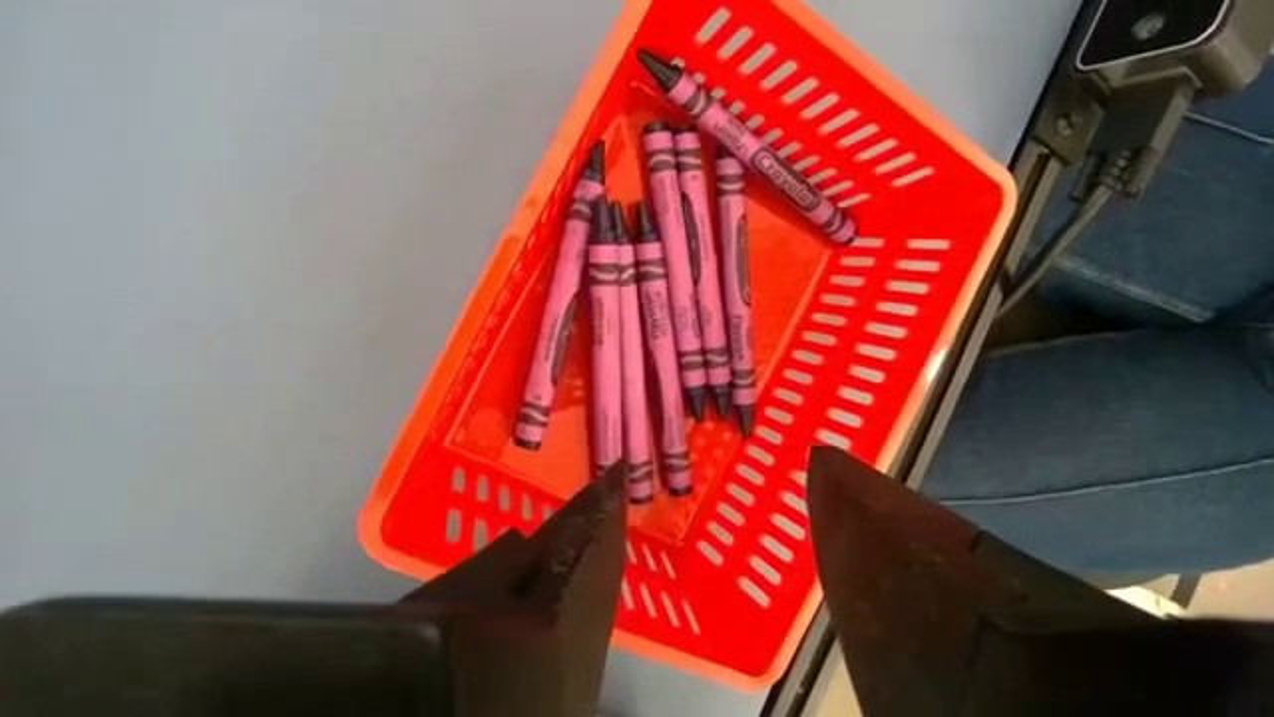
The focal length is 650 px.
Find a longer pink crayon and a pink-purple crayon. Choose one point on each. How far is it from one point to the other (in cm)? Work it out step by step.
Longer pink crayon: pixel (651, 271), depth ≈ 19.0 cm
Pink-purple crayon: pixel (564, 285), depth ≈ 18.3 cm
Difference in the image plane ≈ 2.5 cm
Depth difference = 19.0 - 18.3 = 0.7 cm
Distance = √(difference in the image plane² + depth difference²) = √(2.5² + 0.7²) = 2.6 cm
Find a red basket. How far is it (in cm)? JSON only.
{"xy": [860, 305], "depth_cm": 19.7}
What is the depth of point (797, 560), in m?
0.174
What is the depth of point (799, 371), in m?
0.206
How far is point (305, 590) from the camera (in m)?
0.183
